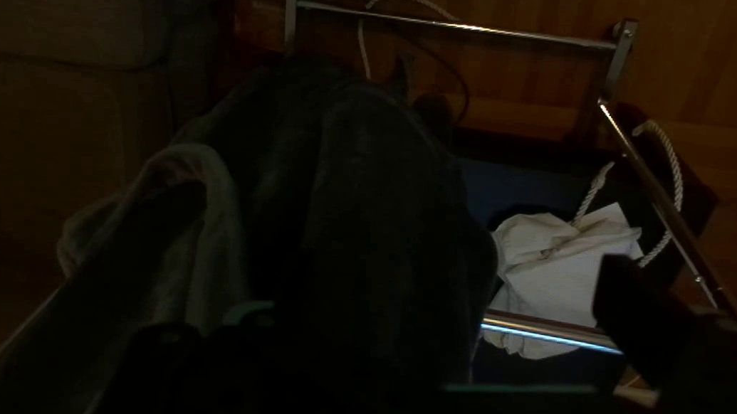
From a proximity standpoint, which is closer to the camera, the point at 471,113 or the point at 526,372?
the point at 526,372

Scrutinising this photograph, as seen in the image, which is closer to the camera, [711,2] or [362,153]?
[362,153]

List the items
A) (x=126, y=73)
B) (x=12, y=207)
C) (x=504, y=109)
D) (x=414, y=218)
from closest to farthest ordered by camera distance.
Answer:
(x=414, y=218) → (x=126, y=73) → (x=12, y=207) → (x=504, y=109)

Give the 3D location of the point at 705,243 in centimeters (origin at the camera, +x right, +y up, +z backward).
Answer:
(93.6, -10.3, -147.1)

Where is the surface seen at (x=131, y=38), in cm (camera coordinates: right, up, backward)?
(-42.6, 30.4, -93.5)

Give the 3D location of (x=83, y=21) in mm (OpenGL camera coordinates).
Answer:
(-495, 323, -904)

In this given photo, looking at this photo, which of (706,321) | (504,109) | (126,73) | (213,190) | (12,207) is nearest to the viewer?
(706,321)

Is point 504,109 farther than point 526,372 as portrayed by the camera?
Yes

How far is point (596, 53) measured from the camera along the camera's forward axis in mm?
1257

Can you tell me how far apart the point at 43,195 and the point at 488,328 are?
3.327 feet

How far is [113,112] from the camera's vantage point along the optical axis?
991mm

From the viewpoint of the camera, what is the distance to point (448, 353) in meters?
0.247

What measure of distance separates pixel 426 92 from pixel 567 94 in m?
0.348

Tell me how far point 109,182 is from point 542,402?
1.134 metres

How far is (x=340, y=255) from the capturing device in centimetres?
24.5

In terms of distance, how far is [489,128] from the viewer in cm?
138.0

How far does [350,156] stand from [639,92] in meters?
1.229

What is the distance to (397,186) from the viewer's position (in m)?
0.295

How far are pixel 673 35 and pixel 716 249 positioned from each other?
0.629 meters

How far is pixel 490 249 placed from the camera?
329 millimetres

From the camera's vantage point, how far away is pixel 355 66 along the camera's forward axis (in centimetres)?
135.6

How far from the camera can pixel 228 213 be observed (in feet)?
1.095

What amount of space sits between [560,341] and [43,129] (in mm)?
1019
